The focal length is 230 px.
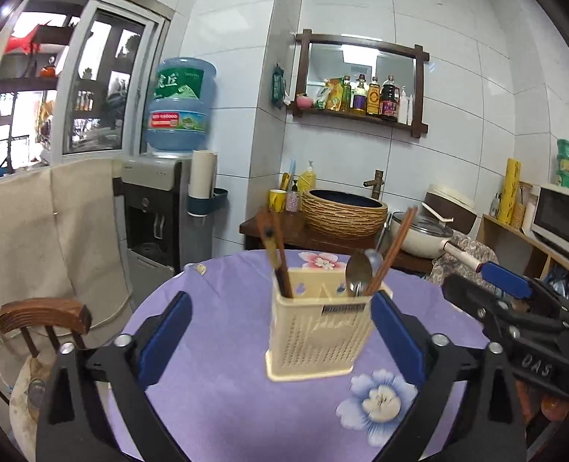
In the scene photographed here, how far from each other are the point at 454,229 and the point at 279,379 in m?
1.029

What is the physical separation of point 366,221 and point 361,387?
65.3 centimetres

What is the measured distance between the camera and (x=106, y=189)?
0.713 m

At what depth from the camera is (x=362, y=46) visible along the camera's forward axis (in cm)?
90.8

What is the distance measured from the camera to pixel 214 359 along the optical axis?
0.293 meters

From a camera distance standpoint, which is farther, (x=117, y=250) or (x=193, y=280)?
(x=117, y=250)

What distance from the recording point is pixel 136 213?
82.1 centimetres

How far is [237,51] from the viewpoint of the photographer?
0.760 metres

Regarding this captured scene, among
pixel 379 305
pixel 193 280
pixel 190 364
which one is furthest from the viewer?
pixel 193 280

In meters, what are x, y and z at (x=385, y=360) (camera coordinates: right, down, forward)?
(0.173, 0.221, 0.318)

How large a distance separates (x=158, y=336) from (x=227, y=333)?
0.310 metres

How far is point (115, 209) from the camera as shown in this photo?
77.9 centimetres

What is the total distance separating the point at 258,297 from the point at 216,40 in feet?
3.626

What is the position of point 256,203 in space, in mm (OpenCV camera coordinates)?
(-128, -127, 1054)

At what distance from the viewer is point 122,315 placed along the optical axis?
871mm

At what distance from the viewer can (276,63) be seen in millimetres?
863

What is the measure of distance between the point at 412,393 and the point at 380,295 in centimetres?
29.7

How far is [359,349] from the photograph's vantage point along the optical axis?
279 millimetres

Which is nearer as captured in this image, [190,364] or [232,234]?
[190,364]

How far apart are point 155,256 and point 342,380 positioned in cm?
86.2

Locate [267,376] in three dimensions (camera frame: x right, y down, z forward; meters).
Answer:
(-0.024, 0.209, 0.280)

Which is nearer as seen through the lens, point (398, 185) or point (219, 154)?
point (219, 154)

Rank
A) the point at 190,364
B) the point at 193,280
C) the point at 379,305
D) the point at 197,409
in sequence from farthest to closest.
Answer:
the point at 193,280
the point at 190,364
the point at 197,409
the point at 379,305
